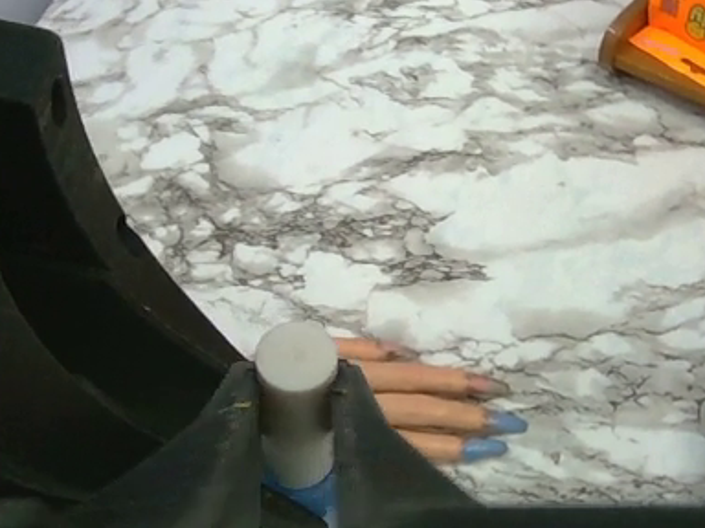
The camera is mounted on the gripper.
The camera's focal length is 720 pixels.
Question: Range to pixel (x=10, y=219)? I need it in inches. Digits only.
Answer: 4.7

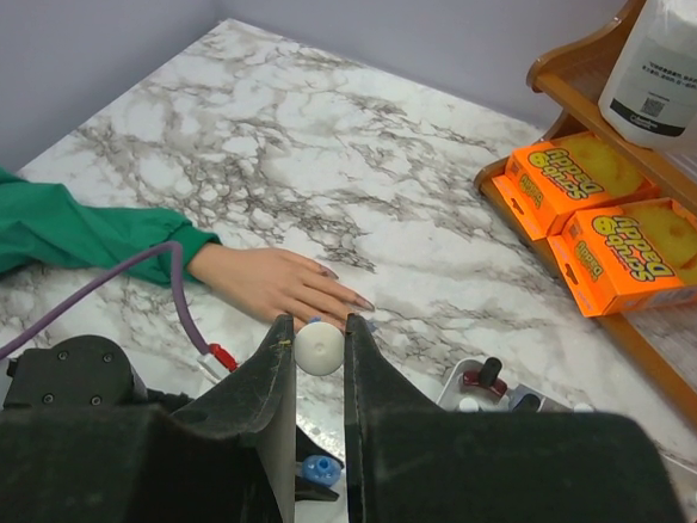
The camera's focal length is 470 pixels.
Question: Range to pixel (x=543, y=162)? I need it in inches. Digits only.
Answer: 21.0

